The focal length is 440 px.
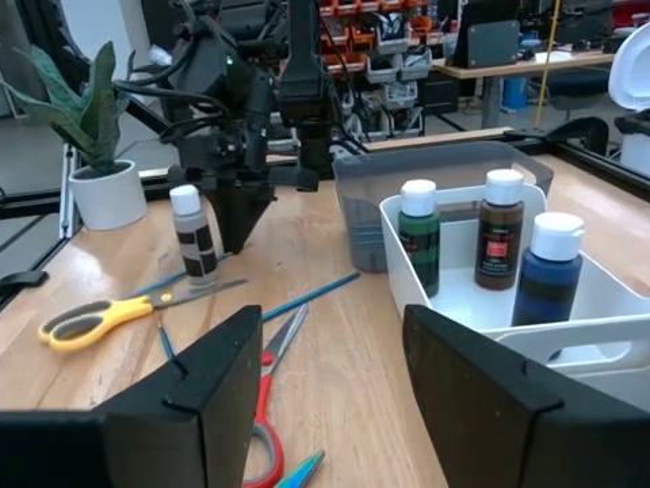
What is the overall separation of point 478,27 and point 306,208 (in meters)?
2.04

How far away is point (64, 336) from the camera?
37.3cm

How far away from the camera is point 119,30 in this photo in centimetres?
385.8

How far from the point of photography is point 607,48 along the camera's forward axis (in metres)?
2.50

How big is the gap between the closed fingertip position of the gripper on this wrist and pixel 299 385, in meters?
0.22

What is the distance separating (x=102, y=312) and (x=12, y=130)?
19.168ft

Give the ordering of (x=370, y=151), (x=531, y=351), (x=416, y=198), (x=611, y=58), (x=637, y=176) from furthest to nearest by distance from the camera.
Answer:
1. (x=611, y=58)
2. (x=370, y=151)
3. (x=637, y=176)
4. (x=416, y=198)
5. (x=531, y=351)

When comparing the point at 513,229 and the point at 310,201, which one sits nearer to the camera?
the point at 513,229

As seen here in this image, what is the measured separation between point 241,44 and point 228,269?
239 mm

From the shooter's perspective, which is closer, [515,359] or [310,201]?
[515,359]

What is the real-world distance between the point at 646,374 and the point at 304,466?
18.8 centimetres

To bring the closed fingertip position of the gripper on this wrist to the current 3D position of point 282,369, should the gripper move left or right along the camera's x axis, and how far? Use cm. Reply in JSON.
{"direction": "left", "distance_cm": 3.3}

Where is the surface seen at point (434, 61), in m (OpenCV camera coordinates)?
(0.594, -1.004, 2.466)

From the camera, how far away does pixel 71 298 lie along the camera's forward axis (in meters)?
0.44

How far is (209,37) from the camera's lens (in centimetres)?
40.8

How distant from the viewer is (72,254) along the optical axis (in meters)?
0.53

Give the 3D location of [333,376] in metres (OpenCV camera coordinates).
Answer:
(0.006, 0.096, 0.317)

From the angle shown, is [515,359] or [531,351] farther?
[531,351]

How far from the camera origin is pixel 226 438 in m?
0.07

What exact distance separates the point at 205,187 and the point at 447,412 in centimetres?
40.3

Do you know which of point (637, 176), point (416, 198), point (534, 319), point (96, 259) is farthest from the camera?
point (637, 176)

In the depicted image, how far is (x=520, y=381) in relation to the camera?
0.224 feet

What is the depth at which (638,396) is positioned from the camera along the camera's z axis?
0.25 metres

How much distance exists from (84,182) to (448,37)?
236.2 cm

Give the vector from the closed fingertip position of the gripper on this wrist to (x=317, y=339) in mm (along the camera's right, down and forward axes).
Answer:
(-7, 59, 246)

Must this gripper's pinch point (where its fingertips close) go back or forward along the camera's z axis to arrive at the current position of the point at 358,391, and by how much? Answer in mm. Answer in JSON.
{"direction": "forward", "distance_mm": 194}

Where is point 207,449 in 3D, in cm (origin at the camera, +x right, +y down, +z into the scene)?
(-1.7, 2.9, 6.0)
